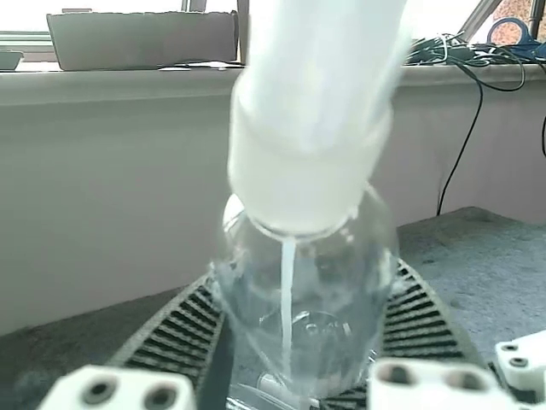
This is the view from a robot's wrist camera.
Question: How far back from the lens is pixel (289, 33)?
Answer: 60 millimeters

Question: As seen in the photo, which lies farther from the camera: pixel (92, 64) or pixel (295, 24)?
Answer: pixel (92, 64)

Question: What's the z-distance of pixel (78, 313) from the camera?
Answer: 443 millimeters

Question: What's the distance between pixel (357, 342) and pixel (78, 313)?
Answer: 424 millimeters

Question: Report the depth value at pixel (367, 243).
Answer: 99 millimeters

